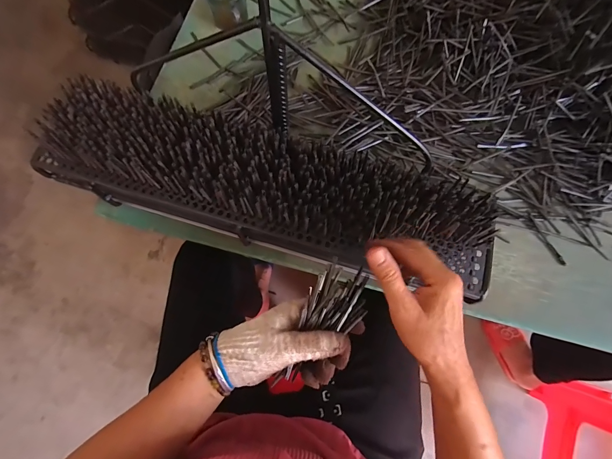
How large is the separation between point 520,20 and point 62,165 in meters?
0.733

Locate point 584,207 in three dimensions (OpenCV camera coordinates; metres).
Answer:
(0.442, -0.035, 0.490)

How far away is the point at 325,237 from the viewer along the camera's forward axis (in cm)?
38.4

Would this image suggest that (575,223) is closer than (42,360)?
Yes

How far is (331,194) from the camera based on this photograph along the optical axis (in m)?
0.362

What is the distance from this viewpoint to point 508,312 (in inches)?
17.61

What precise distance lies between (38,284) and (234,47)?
108.0 centimetres

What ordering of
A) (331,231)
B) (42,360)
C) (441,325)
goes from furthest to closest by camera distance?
(42,360) > (331,231) > (441,325)

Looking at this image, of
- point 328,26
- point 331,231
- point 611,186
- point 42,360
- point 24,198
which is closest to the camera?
point 331,231

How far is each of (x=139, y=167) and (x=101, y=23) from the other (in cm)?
98.6

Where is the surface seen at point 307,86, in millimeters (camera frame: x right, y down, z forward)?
(2, -253, 544)

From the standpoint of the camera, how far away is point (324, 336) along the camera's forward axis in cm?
29.5

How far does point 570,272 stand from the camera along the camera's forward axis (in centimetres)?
46.6

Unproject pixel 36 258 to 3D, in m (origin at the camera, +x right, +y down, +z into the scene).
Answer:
(-0.940, 0.100, 1.078)

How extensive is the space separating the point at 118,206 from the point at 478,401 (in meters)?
0.513

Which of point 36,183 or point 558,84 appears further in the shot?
point 36,183

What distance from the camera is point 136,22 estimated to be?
1.056m

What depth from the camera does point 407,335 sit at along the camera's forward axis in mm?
265

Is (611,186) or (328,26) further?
(328,26)

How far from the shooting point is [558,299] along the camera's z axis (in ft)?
1.513

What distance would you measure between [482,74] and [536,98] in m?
0.095

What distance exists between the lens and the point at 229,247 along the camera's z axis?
1.524ft

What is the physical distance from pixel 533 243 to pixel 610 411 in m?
0.624
